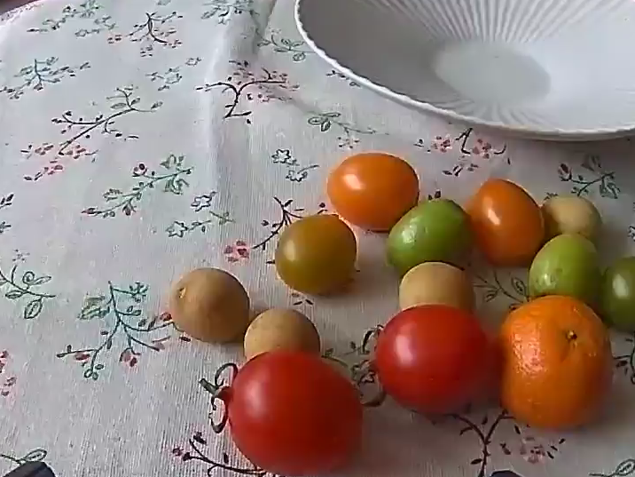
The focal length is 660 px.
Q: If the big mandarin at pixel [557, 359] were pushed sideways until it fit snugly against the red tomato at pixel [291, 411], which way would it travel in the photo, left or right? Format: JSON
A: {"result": "left"}
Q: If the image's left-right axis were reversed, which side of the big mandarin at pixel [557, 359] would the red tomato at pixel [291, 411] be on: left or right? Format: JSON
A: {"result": "right"}
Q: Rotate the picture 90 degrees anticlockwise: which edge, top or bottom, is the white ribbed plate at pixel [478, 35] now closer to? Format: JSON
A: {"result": "top"}
